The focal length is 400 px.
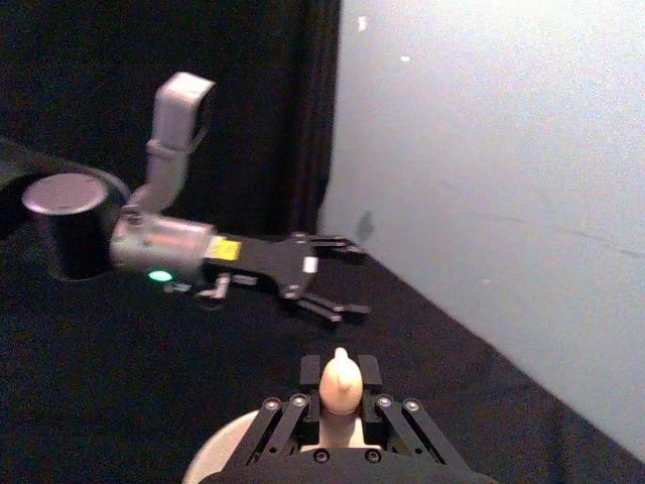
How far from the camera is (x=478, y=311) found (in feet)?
1.805

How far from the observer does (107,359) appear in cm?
40.6

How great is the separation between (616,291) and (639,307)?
2.3 centimetres

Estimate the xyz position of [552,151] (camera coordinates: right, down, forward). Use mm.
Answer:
(261, -102, 442)

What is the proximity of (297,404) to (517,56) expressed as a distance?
0.511 m

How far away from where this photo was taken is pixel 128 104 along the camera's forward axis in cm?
81.4

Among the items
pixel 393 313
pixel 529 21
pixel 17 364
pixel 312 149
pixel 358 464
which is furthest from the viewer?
pixel 312 149

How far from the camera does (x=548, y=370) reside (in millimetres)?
453

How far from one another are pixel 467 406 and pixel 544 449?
0.243ft

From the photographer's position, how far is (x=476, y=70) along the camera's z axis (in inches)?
21.33

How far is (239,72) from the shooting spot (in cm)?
88.1

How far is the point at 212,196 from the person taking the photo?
0.946m

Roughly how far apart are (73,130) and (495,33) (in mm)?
777

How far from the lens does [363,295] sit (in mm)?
625

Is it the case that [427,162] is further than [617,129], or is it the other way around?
[427,162]

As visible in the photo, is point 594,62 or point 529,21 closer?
point 594,62

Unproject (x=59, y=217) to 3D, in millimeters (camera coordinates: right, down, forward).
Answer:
(-205, -20, 309)

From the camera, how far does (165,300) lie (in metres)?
0.540

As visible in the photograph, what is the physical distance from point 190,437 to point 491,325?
0.395 metres

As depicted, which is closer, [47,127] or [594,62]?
[594,62]

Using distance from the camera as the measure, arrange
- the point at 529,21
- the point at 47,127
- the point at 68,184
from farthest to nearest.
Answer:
the point at 47,127
the point at 529,21
the point at 68,184

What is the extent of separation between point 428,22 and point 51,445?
2.342ft

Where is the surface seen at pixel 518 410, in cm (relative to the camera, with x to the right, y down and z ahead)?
(20.3, 17.3, 40.4)
